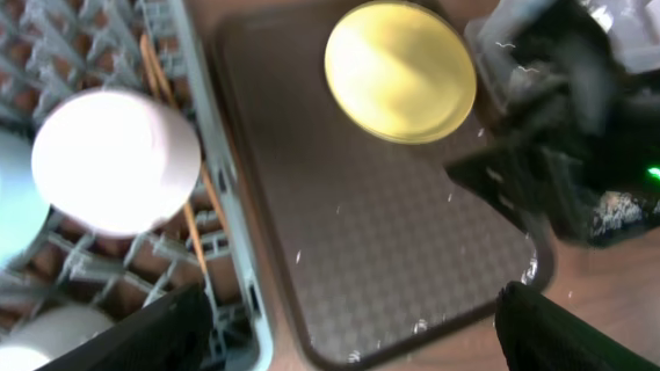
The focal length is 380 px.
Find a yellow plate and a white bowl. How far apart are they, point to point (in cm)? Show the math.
Yellow plate: pixel (400, 77), depth ≈ 45.9 cm
White bowl: pixel (117, 150), depth ≈ 27.3 cm
Gap in the image plane ≈ 25.2 cm
Depth gap = 45.9 − 27.3 = 18.6 cm
Distance = √(gap in the image plane² + depth gap²) = √(25.2² + 18.6²) = 31.3 cm
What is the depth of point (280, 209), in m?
0.384
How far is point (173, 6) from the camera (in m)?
0.319
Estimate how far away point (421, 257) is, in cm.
40.0
